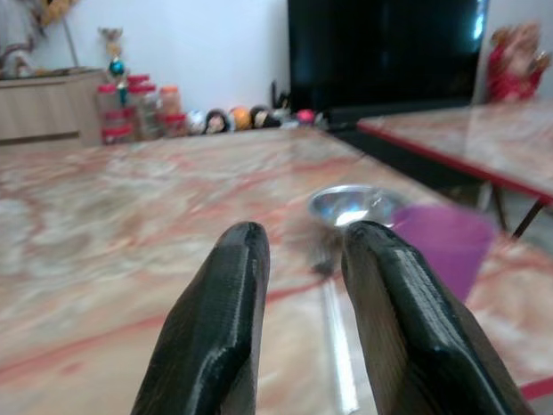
I'd like to know which is nearer the camera: point x=513, y=126 or point x=518, y=245. point x=518, y=245
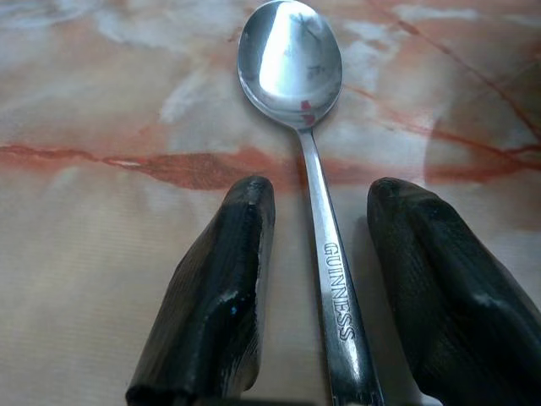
I'd like to know which is nearer the camera: point x=375, y=295 or the spoon located at x=292, y=63. point x=375, y=295
